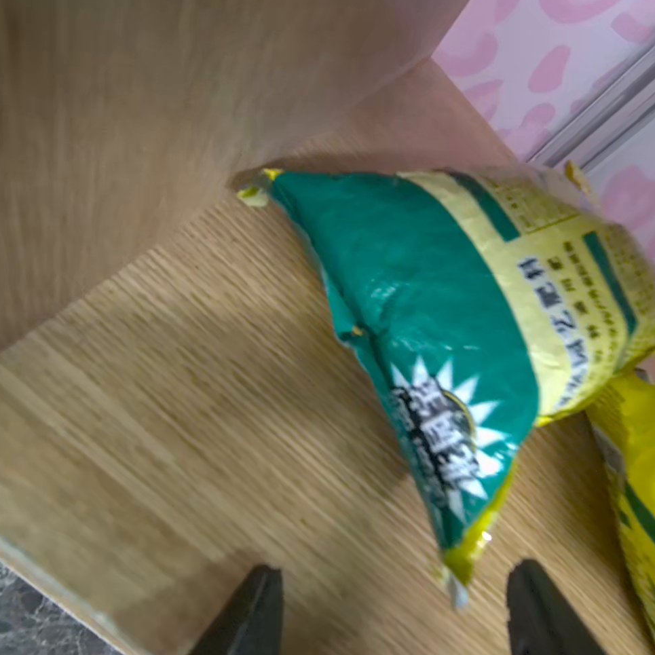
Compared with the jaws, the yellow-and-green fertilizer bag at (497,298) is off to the right.
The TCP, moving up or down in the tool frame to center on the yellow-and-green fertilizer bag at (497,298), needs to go 0.044 m up.
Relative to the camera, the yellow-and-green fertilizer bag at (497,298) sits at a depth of 0.113 m.
